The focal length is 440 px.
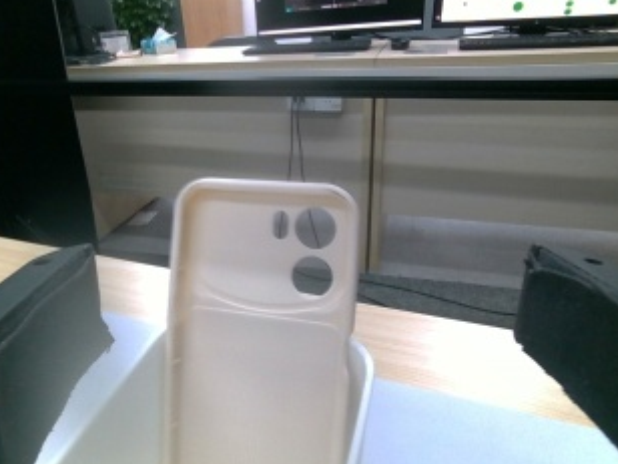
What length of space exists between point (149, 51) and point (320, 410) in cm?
188.1

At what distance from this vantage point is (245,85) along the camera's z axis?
99.3 cm

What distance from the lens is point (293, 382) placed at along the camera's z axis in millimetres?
195

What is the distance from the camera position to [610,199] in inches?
49.96

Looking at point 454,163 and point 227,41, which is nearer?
point 454,163

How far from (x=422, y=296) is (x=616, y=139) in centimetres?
69.4

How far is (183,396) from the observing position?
20.2 cm

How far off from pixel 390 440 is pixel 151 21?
4.661m

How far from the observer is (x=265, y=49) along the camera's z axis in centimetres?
147.5

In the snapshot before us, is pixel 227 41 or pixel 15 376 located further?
pixel 227 41

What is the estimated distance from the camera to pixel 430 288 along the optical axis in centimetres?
155.8

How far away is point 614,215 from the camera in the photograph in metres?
1.284

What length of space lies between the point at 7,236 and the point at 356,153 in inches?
47.83

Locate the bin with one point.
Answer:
(360, 390)

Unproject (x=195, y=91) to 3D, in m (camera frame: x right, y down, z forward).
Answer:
(-0.272, -0.336, 1.019)

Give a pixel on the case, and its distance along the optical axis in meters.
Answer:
(261,330), 0.196 meters

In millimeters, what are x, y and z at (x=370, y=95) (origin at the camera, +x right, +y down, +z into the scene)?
(125, -283, 917)

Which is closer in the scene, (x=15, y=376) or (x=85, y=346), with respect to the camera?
(x=15, y=376)

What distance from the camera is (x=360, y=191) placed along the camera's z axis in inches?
56.90
